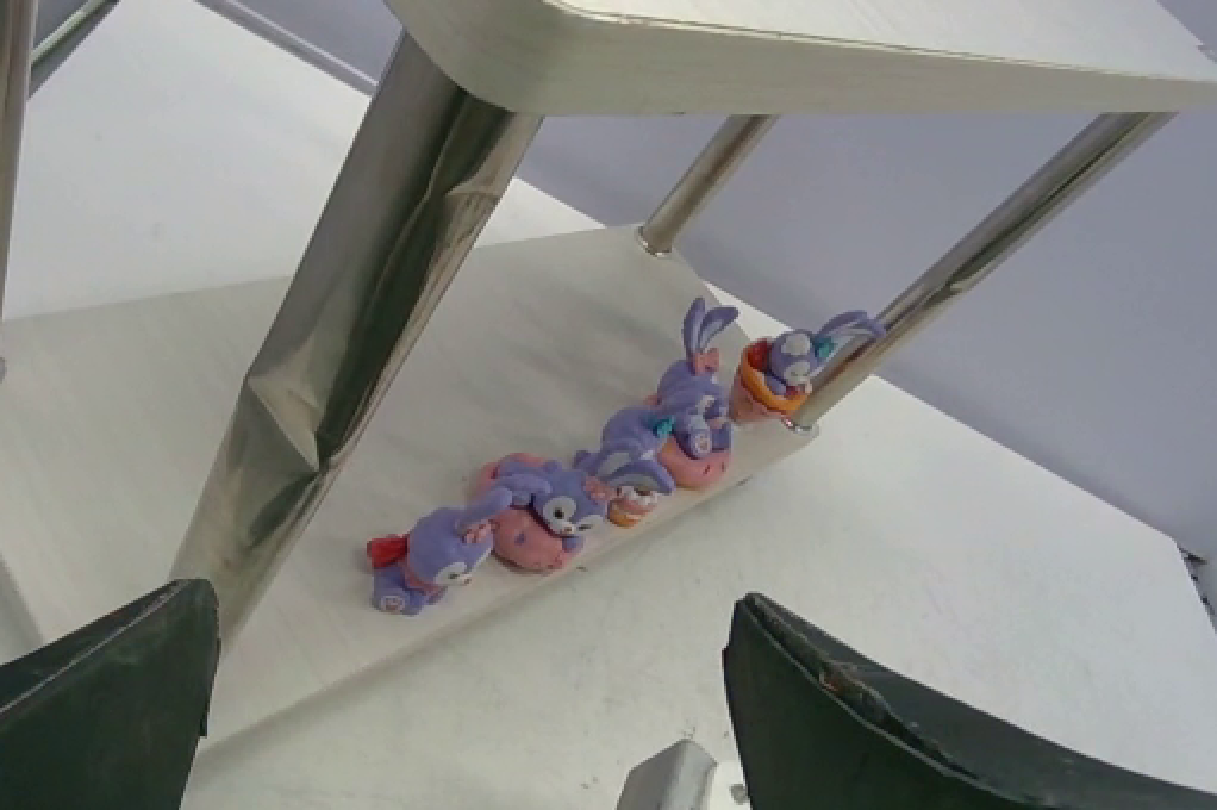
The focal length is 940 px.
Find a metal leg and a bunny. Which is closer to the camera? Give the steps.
Metal leg: at (434, 158), depth ~ 14.0 cm
Bunny: at (417, 563), depth ~ 36.7 cm
Compare the depths: 14.0 < 36.7
Closer to the camera: metal leg
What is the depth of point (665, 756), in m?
0.28
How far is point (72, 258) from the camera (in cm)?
49.9
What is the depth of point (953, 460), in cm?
84.2
